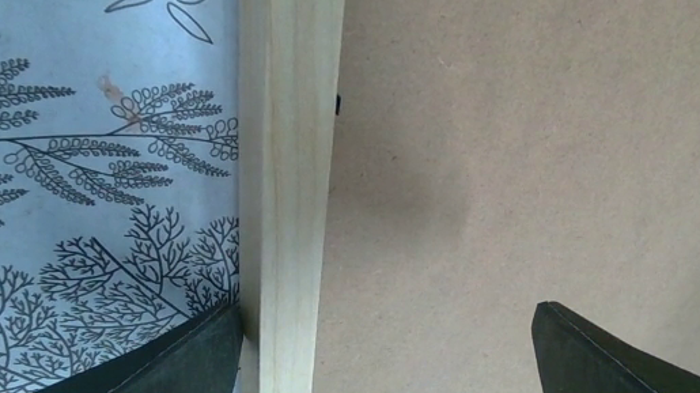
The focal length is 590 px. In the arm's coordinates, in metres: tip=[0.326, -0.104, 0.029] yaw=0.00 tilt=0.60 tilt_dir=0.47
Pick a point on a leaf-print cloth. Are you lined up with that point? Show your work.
Leaf-print cloth: at (22, 176)
Spot straight below the gripper: (361, 276)
Error right in the picture ≈ -0.067 m
Error up in the picture ≈ 0.048 m
Picture right, in the arm's axes = (cos(yaw), sin(yaw)) = (cos(0.00), sin(0.00)) = (1.000, 0.000)
Picture up, in the arm's axes = (-sin(yaw), cos(yaw)) = (0.000, 1.000)
Move = error right × picture right + error up × picture up = -0.067 × (1.000, 0.000) + 0.048 × (0.000, 1.000) = (-0.067, 0.048) m
Goal = tip + move = (0.326, -0.104) + (-0.067, 0.048) = (0.259, -0.056) m
Length of the move = √((-0.067)² + 0.048²) = 0.082 m
Lined up (within 0.02 m)? 0.082 ≥ 0.02, so no
